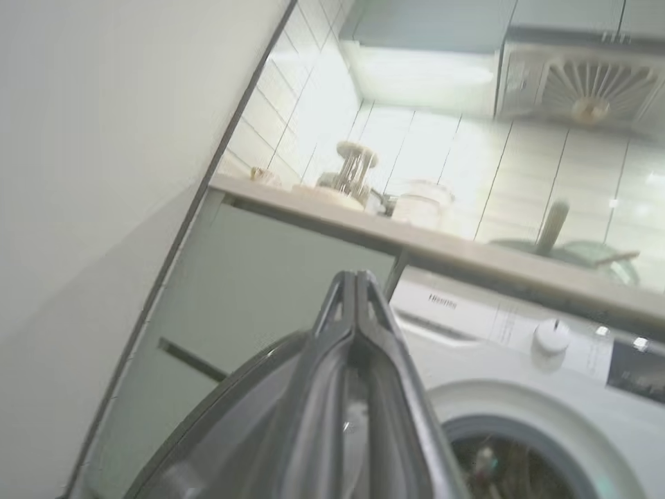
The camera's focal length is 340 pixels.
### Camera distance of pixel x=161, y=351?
92.3 cm, roughly.

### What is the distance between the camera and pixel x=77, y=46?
About 61.7 cm from the camera.

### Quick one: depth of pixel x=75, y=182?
Depth: 69.7 cm.

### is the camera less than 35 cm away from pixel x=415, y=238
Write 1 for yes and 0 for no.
0

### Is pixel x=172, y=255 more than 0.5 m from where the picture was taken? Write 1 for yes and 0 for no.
1

